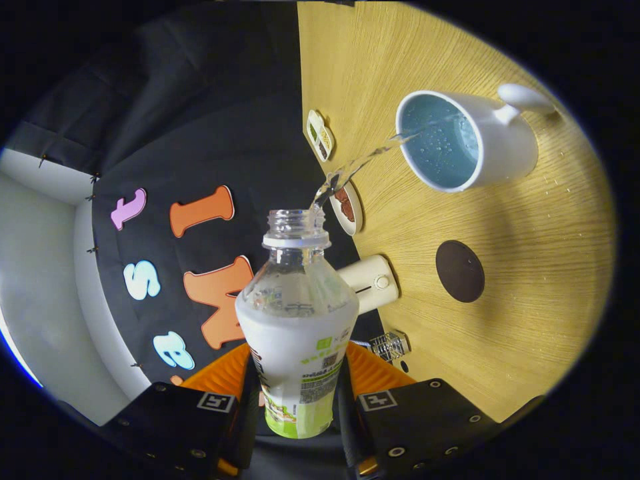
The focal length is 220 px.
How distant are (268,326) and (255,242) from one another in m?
0.713

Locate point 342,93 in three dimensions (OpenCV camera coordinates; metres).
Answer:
(0.055, -0.340, 0.346)

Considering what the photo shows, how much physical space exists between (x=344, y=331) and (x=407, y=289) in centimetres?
40.8

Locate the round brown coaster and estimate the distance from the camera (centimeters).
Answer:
[459,271], 25.6 centimeters

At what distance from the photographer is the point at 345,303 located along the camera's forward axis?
0.305 ft

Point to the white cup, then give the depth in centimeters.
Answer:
(466,143), 12.8 centimeters

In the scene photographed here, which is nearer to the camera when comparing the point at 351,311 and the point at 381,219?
the point at 351,311

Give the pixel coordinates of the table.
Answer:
(533, 280)

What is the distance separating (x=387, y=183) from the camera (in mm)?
378

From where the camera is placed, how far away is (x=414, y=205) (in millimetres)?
325

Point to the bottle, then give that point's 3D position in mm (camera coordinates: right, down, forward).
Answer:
[297,320], at (-8, 36, 80)

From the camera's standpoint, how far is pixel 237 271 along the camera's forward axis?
0.729 m

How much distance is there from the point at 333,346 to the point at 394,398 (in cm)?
4.1

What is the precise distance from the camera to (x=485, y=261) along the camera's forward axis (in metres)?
0.203

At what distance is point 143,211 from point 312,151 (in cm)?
84.8

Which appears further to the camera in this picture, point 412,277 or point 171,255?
point 171,255

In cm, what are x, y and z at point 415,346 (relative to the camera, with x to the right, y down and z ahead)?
(25.4, 30.6, 46.1)

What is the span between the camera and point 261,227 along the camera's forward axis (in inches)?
30.32

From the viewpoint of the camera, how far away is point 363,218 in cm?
56.4

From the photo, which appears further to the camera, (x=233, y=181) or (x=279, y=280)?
(x=233, y=181)

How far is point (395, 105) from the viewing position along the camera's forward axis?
24.1 cm
